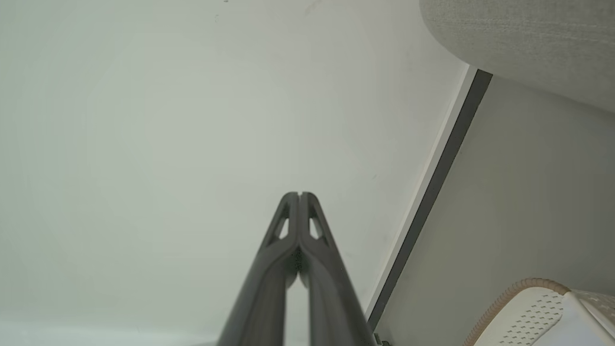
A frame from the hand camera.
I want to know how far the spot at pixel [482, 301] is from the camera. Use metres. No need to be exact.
0.61 metres

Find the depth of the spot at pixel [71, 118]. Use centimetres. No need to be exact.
62 centimetres

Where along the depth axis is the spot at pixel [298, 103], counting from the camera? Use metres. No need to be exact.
0.65 metres

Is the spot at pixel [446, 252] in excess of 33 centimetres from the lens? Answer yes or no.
yes

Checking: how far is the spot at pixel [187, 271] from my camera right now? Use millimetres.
867 millimetres

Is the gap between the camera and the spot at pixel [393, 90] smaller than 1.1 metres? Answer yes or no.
yes

